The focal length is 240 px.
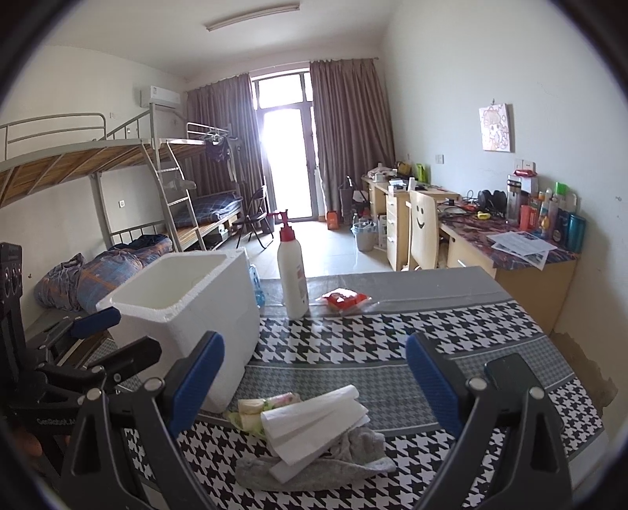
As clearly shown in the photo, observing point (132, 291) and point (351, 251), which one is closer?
point (132, 291)

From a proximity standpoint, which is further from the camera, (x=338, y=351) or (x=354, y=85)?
(x=354, y=85)

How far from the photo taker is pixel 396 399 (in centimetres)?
26.0

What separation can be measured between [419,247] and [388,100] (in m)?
3.084

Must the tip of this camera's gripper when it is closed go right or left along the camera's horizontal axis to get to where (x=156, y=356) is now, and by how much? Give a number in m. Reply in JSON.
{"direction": "left", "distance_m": 0.100}

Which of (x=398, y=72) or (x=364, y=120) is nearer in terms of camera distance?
(x=398, y=72)

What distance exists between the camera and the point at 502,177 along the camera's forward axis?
1032 millimetres

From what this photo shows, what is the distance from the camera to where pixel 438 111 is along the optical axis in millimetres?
1628

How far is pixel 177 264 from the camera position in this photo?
1.166 ft

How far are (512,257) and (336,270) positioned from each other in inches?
71.40

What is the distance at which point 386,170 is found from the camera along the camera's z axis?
2.794 metres

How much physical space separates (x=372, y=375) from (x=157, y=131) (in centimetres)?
397.8

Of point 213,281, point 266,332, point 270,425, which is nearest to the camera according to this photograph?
point 270,425

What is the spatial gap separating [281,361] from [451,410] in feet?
1.045

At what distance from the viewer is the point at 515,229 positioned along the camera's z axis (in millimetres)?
775

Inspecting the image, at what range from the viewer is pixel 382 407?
0.254 meters

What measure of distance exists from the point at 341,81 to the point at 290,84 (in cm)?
84.3

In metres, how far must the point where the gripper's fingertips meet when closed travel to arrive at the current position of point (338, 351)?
0.248

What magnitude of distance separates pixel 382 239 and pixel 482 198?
1.554 m

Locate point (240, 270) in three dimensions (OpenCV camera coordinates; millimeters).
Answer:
(-104, 4, 327)

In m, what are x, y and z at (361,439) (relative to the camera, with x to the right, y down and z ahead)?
(0.050, 0.182, 0.203)

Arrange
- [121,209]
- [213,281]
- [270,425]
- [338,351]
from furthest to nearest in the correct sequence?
1. [121,209]
2. [338,351]
3. [213,281]
4. [270,425]

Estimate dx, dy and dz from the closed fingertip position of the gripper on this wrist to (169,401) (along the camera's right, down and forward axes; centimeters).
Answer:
(-4.9, 0.8, -7.0)

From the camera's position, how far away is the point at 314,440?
0.205 metres

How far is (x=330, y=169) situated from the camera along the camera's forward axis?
3506 mm

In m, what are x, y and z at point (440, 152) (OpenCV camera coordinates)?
(1.162, -1.062, 1.825)

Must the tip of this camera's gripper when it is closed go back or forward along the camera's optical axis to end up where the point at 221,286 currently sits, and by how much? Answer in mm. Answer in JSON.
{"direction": "forward", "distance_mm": 149}
